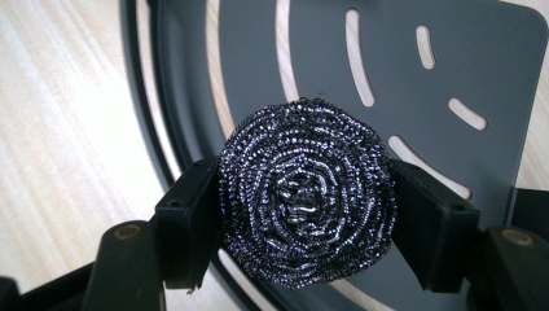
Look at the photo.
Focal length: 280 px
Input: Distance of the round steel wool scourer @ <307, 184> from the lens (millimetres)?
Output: 78
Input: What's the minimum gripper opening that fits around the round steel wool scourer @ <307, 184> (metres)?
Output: 0.052
